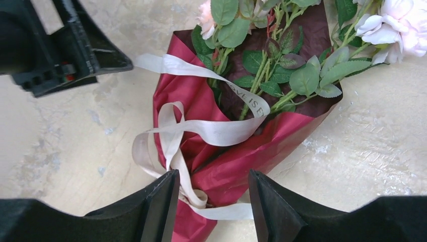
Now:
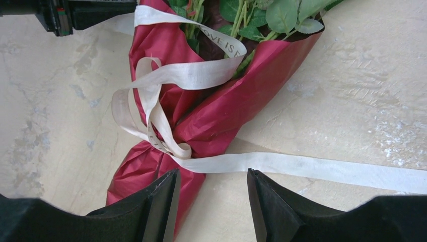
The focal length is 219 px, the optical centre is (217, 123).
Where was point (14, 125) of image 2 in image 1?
[26, 141]
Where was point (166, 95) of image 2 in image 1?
[187, 142]
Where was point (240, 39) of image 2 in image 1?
[260, 92]
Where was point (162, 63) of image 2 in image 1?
[184, 109]
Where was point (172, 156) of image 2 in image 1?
[189, 203]
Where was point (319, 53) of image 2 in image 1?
[335, 113]
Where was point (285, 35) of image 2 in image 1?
[305, 97]
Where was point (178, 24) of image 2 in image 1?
[206, 78]
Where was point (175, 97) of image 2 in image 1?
[196, 145]
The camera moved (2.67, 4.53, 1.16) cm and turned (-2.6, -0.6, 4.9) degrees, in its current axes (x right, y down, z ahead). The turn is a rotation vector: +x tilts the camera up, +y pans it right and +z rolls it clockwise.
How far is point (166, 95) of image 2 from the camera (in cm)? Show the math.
In image 1: (187, 142)
Lens distortion: small
Corrected for the turn = (187, 142) rotated by (2.6, 0.6, -4.9) degrees = (191, 134)
Parallax in y = 134 - 95 = 39 px
Pixels from centre = 134 - 123 = 11 px
Depth = (focal length * move down - pixels from centre * move ahead) / parallax = (219 * 4.53 - 11 * 1.16) / 39 = (992.07 - 12.76) / 39 = 979.31 / 39 = 25.1 cm
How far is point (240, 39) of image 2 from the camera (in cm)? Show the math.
In image 1: (260, 92)
Lens distortion: small
Corrected for the turn = (260, 92) rotated by (2.6, 0.6, -4.9) degrees = (259, 78)
Parallax in y = 78 - 39 = 39 px
Pixels from centre = 78 - 123 = -45 px
Depth = (focal length * move down - pixels from centre * move ahead) / parallax = (219 * 4.53 - (-45) * 1.16) / 39 = (992.07 - (-52.2)) / 39 = 1044.27 / 39 = 26.8 cm
